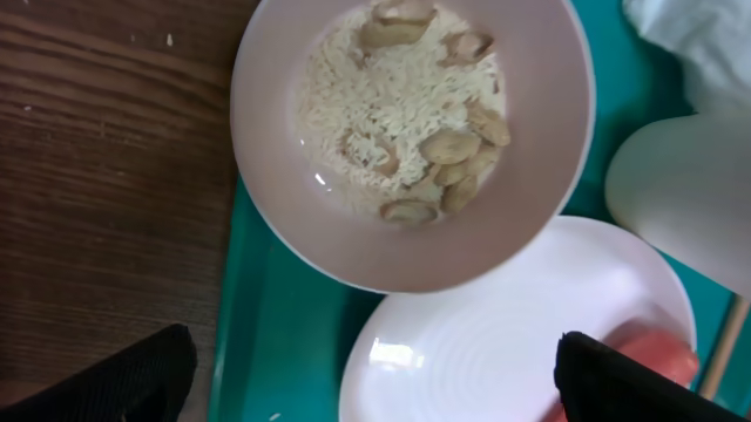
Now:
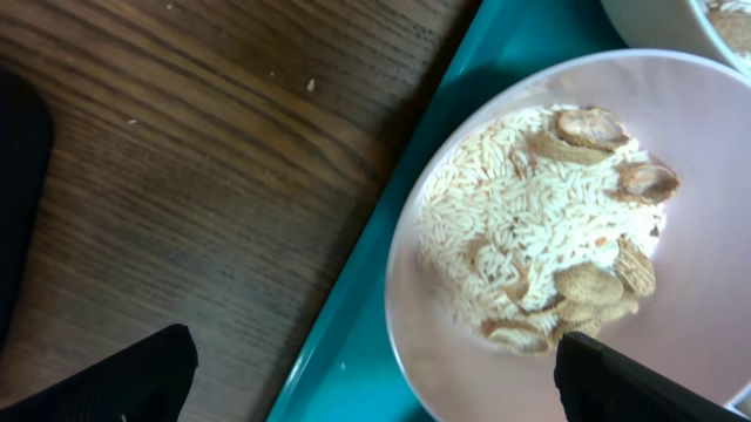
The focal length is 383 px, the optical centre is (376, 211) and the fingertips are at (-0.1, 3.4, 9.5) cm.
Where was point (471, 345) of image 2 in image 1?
[378, 230]
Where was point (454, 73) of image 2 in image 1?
out of view
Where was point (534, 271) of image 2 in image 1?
[401, 148]
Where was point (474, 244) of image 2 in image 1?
[345, 138]
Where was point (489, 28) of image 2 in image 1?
out of view
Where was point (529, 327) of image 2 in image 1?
[418, 201]
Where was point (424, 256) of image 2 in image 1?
[309, 161]
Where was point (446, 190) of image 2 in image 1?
[308, 99]
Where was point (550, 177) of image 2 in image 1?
[387, 61]
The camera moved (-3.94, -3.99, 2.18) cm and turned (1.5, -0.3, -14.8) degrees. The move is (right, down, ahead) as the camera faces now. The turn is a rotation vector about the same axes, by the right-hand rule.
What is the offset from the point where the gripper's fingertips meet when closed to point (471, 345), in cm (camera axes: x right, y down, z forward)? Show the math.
In image 1: (378, 230)
Lens distortion: small
Corrected for the turn = (378, 230) rotated by (-1.5, 0.3, 14.8) degrees = (374, 240)
Shift in y = 240 − 345 = -105 px
Pixels from centre = 240 − 211 = 29 px
Depth = (focal length × move down − pixels from centre × move ahead) ÷ shift = (383 × (-3.99) − 29 × 2.18) ÷ (-105) = (-1528.17 − 63.22) ÷ (-105) = -1591.39 ÷ (-105) = 15.2 cm
Right of the camera = (x − centre x) × depth ÷ focal length = (471 − 376) × 15.2 ÷ 383 = 3.8 cm
Down from the camera = (y − centre y) × depth ÷ focal length = (345 − 211) × 15.2 ÷ 383 = 5.3 cm
Offset = (right, down, depth) − fingertips = (3.8, 5.3, 15.2) − (-0.1, 3.4, 9.5) = (3.9, 1.9, 5.7) cm
Is that point where the fingertips would close? no
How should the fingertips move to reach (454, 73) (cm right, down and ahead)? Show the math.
In image 1: out of view, so can't triangulate
Depth by eye ≈ 12.1 cm
Right of the camera = (x − centre x) × depth ÷ focal length = (454 − 376) × 12.1 ÷ 383 = 2.5 cm
Down from the camera = (y − centre y) × depth ÷ focal length = (73 − 211) × 12.1 ÷ 383 = -4.4 cm
Offset = (right, down, depth) − fingertips = (2.5, -4.4, 12.1) − (-0.1, 3.4, 9.5) = (2.6, -7.8, 2.6) cm
Is that point where the fingertips would close? no
